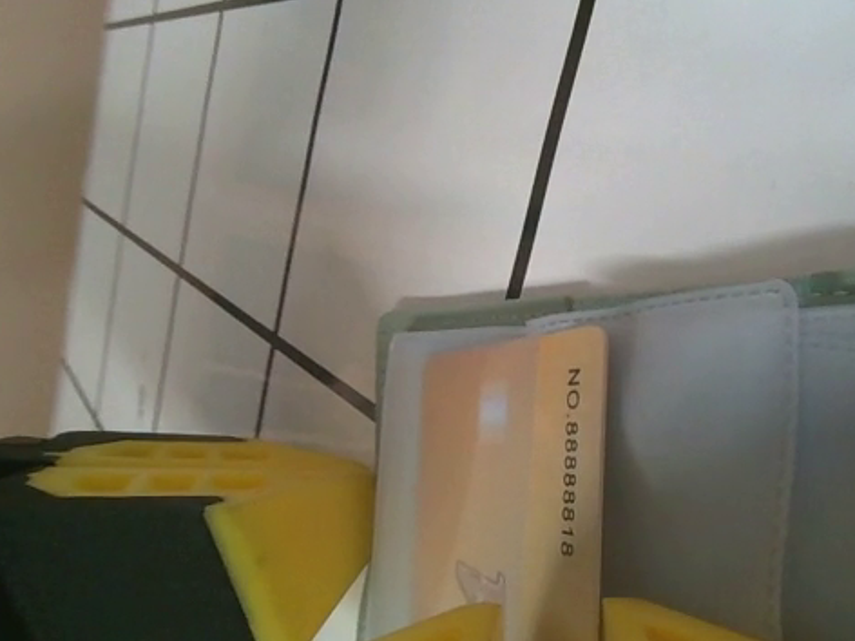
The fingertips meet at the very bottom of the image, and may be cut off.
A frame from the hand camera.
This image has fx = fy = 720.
### To get my fingers lined up with the card at (566,475), which way and how far do I move sideways?
right: 0.2 centimeters

